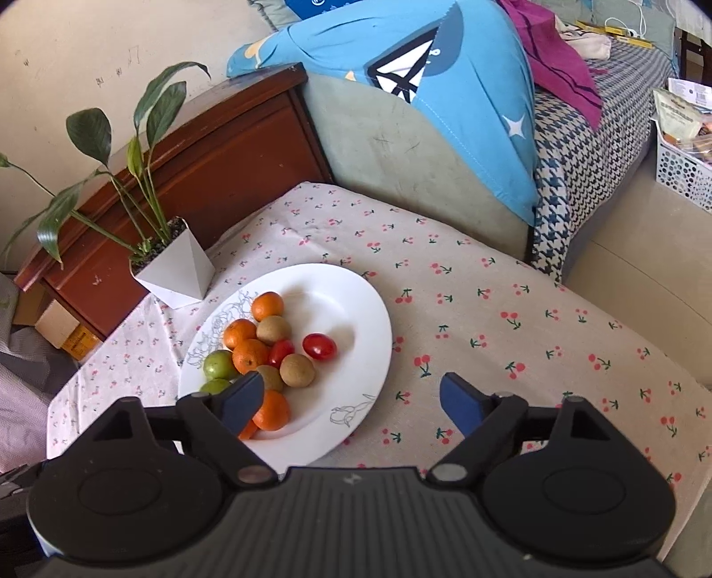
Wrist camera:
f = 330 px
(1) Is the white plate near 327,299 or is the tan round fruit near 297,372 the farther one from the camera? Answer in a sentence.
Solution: Given the white plate near 327,299 and the tan round fruit near 297,372, the farther one from the lens is the white plate.
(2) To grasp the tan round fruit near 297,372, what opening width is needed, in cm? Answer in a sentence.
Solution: The real width of the tan round fruit near 297,372 is roughly 2.6 cm.
